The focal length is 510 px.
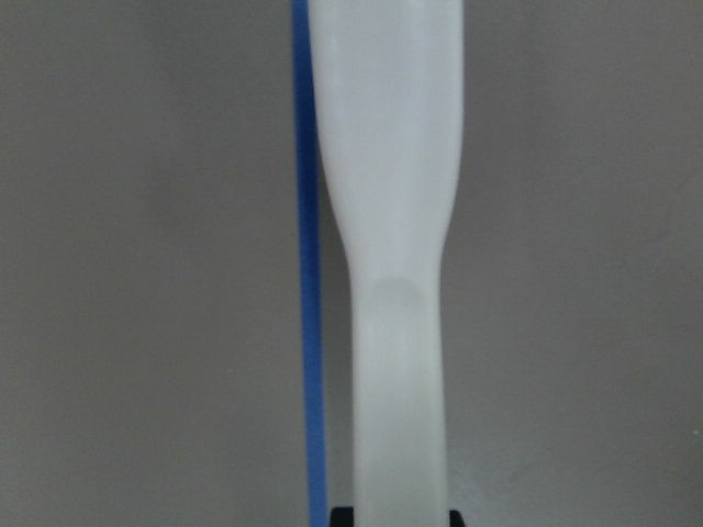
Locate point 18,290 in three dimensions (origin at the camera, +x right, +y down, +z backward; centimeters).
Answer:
(-17.0, 1.4, -25.7)

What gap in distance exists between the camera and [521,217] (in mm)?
247

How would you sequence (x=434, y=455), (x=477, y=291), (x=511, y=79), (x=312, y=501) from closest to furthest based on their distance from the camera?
(x=434, y=455)
(x=511, y=79)
(x=477, y=291)
(x=312, y=501)

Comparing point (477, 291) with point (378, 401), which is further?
point (477, 291)

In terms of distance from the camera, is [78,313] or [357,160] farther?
[78,313]

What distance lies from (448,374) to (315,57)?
17.6 cm

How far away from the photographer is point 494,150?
24.1cm

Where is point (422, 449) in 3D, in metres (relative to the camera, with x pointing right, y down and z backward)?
(0.018, 0.048, -0.131)

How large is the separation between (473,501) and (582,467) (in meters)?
0.06

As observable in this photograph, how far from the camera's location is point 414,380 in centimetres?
13.3

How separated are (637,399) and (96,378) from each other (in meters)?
0.28

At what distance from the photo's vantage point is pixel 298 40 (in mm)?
231

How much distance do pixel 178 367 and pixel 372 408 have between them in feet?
0.53

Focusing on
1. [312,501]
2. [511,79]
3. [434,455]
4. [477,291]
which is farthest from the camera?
[312,501]

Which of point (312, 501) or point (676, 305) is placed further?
point (312, 501)

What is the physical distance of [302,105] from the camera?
0.774 feet

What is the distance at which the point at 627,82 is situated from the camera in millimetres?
234

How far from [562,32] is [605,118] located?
4.4cm

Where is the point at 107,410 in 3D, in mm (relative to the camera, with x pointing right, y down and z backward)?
(-130, 78, -268)

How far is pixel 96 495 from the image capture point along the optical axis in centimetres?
27.8

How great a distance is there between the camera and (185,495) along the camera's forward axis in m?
0.28

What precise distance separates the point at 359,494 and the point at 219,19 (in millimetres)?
206

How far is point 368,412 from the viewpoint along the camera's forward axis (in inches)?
5.22
